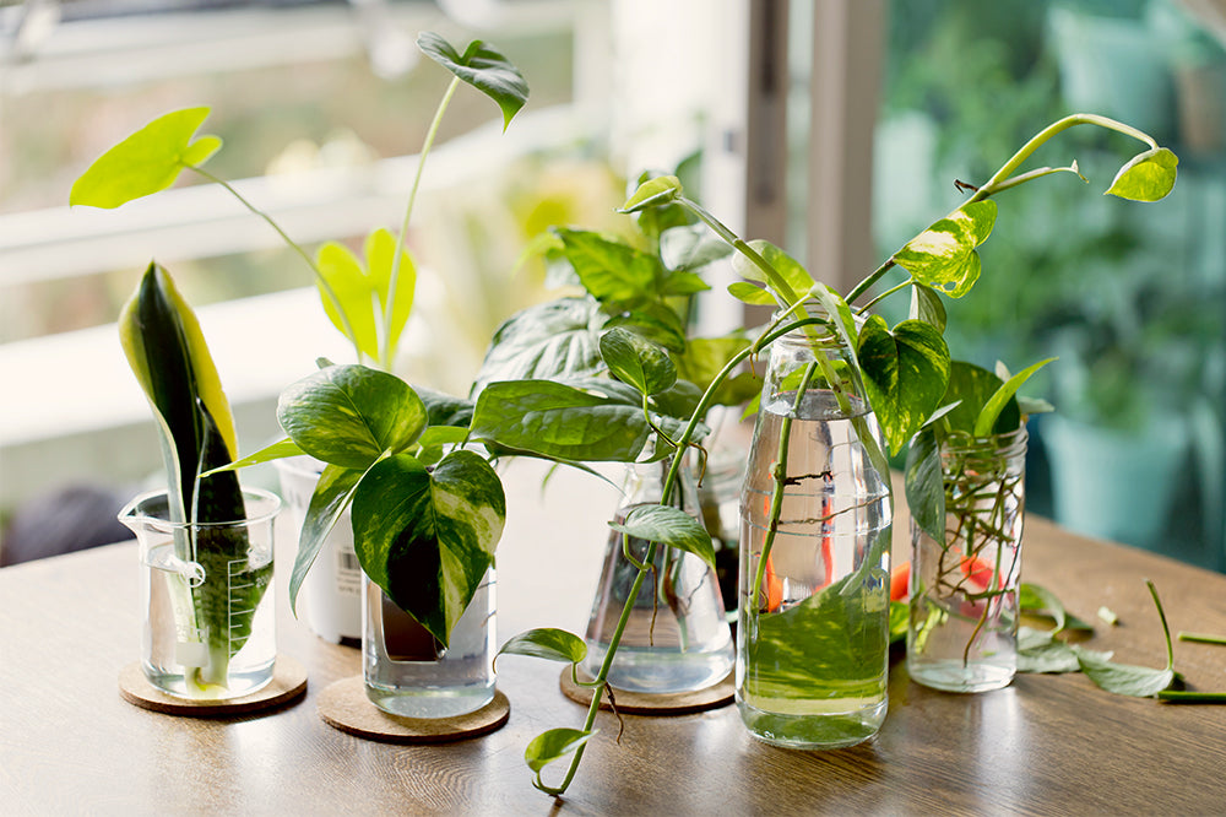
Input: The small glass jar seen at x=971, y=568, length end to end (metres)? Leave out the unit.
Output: 0.145
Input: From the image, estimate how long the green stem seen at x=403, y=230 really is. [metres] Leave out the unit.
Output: 0.174
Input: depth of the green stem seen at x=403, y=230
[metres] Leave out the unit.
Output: 1.117
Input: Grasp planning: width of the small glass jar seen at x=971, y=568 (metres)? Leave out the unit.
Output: 0.061
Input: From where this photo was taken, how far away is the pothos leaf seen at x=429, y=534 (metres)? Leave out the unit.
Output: 0.956
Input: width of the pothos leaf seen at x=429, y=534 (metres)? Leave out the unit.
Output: 0.072
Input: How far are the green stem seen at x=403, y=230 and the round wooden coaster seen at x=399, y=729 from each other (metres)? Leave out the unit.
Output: 0.283
